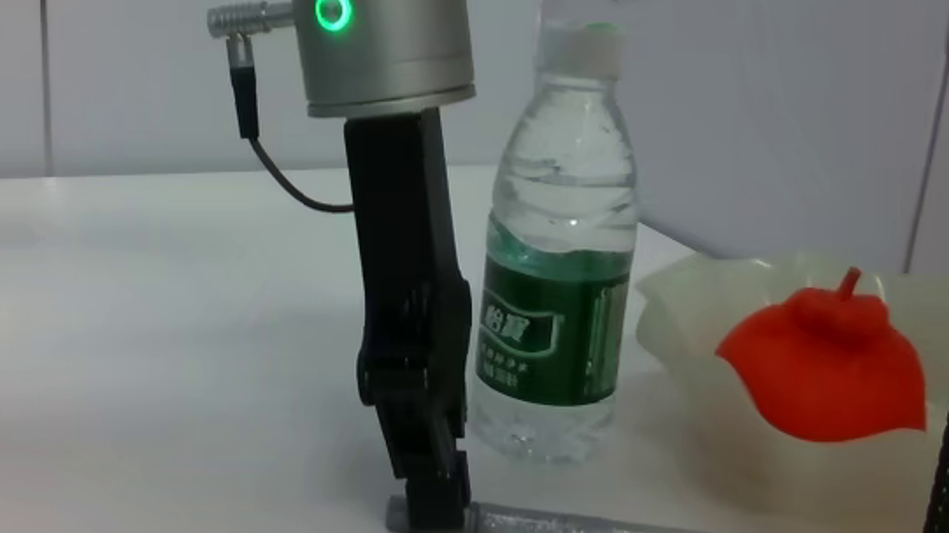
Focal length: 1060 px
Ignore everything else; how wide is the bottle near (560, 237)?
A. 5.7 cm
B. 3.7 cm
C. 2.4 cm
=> A. 5.7 cm
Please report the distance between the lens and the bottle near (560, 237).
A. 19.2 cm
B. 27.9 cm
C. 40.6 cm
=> C. 40.6 cm
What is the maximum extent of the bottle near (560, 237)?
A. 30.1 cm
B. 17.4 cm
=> B. 17.4 cm
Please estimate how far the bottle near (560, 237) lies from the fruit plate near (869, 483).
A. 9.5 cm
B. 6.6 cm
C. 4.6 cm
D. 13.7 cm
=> D. 13.7 cm
